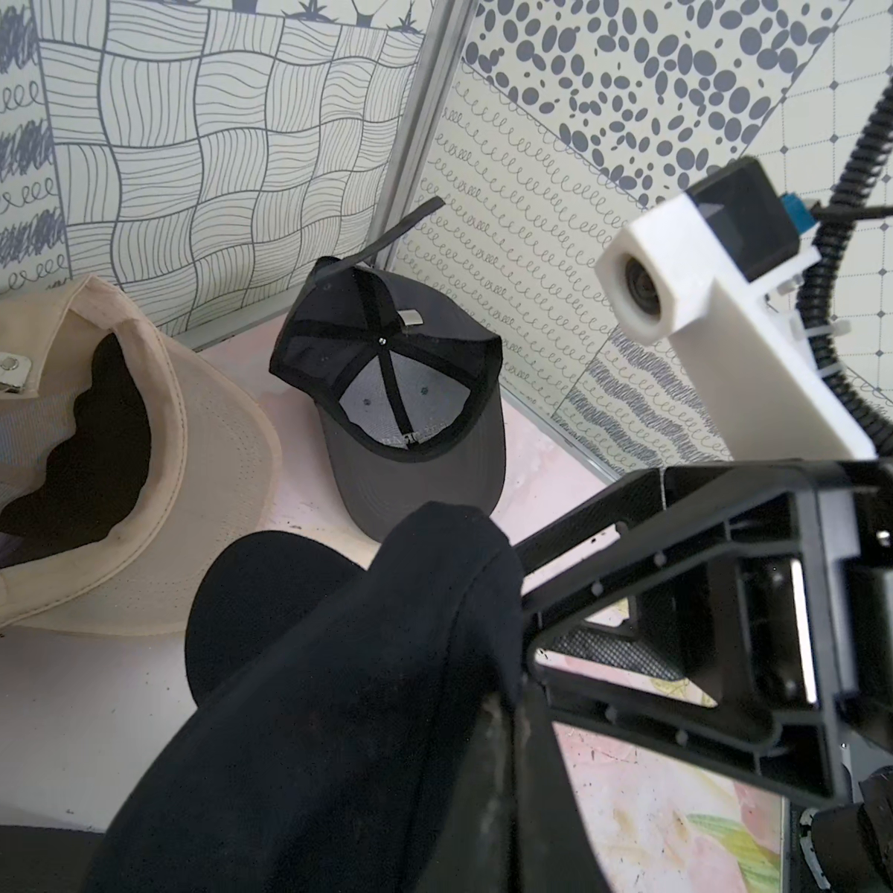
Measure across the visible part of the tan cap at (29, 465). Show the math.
True size ≈ 17.3 cm
Opposite edges: (5, 299), (53, 629)
Size in pixels = √((53 - 5)² + (629 - 299)²) = 333 px
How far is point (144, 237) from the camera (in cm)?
40.9
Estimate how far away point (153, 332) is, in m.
0.341
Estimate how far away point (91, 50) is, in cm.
30.3
